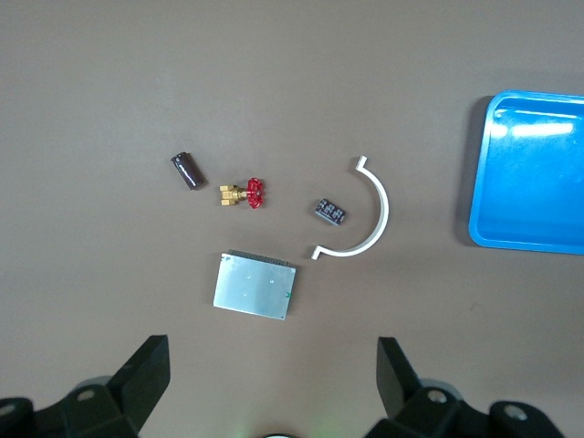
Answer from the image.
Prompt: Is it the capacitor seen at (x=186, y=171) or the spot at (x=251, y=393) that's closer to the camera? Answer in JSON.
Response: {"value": "capacitor seen at (x=186, y=171)"}

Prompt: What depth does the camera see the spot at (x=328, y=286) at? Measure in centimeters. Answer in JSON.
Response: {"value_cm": 65.7}

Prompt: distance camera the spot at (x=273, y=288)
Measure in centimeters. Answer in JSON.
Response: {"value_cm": 62.0}

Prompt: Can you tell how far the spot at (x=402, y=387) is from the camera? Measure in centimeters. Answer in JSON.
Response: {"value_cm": 11.5}

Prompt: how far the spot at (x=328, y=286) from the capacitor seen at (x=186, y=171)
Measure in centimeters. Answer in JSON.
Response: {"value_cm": 32.6}

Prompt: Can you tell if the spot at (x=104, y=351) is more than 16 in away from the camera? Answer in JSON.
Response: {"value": true}

